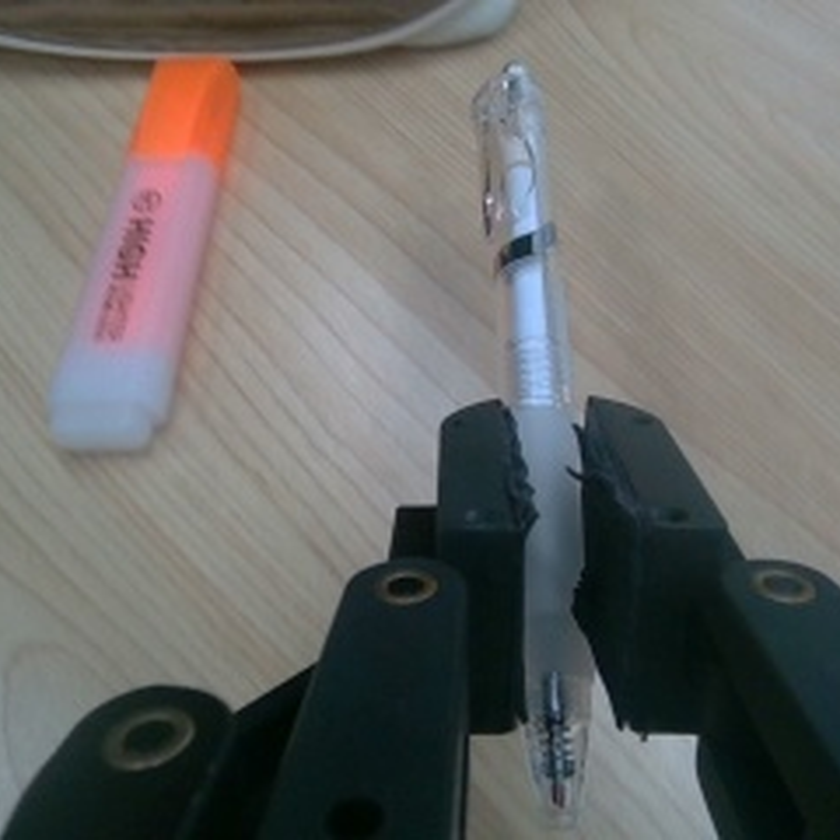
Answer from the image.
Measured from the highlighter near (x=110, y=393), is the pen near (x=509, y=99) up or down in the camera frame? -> up
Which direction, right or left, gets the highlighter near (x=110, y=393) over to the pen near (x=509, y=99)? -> right
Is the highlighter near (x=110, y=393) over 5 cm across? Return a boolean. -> false
